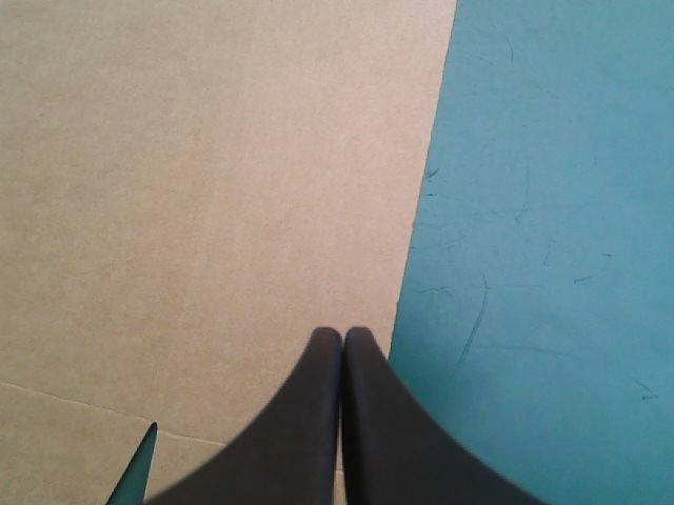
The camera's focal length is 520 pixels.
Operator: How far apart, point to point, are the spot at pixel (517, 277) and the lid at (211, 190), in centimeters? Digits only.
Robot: 15.5
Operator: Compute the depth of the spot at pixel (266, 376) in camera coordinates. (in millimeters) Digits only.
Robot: 245
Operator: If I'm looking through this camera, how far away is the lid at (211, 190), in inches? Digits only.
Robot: 10.3
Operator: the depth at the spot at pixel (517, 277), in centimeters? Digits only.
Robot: 24.4
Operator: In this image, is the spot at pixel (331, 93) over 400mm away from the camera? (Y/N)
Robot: N.
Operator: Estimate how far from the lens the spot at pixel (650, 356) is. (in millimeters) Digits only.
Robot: 233
